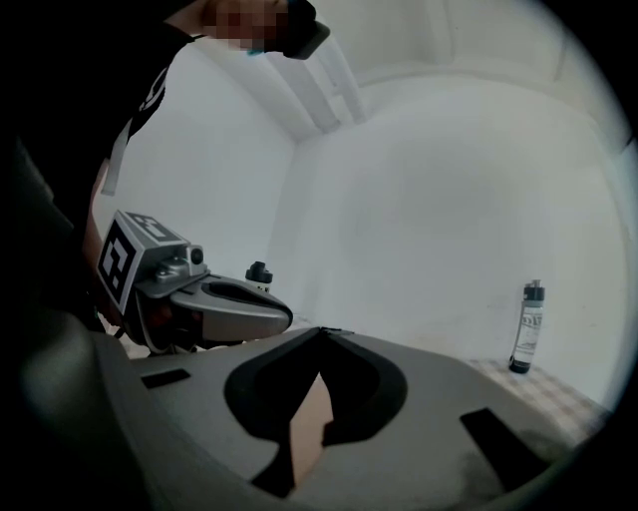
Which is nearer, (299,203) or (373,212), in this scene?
(373,212)

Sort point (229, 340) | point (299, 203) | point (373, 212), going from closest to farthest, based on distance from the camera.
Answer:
point (229, 340), point (373, 212), point (299, 203)

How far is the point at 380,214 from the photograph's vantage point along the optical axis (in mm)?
557

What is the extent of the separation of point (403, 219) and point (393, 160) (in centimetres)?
29.4

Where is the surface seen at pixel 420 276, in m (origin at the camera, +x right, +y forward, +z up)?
(0.334, 0.443, -0.084)

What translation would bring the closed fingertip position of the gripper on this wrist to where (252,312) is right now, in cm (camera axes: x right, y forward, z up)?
(-4.5, -0.1, 0.6)

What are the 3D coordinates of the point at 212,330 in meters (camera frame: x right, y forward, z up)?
(-0.078, 0.089, -0.058)

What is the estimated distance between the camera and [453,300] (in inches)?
14.74

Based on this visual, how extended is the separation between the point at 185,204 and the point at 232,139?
1.332 feet

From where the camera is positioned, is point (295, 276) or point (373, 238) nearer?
point (373, 238)

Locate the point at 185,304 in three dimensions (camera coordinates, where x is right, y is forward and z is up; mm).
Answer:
(-91, 79, -36)

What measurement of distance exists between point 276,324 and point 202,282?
0.084m

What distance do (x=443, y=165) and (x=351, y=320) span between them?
723mm

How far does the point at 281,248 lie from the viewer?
78.3 centimetres

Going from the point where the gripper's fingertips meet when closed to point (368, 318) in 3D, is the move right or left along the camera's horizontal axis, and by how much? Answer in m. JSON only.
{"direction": "right", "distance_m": 0.180}

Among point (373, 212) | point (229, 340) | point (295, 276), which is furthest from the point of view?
point (295, 276)

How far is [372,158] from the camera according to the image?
62.4 cm

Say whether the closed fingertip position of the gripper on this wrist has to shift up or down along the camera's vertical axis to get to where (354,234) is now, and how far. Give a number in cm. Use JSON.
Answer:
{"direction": "up", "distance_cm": 12.5}

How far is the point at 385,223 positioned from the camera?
0.540 metres

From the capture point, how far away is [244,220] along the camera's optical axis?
27.93 inches

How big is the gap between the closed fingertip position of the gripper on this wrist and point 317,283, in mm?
529

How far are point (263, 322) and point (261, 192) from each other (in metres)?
0.819

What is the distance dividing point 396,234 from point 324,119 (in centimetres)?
83.8

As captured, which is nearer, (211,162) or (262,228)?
(211,162)

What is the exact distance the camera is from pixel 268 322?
112mm

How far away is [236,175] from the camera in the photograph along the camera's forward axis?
25.41 inches

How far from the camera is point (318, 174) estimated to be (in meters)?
0.770
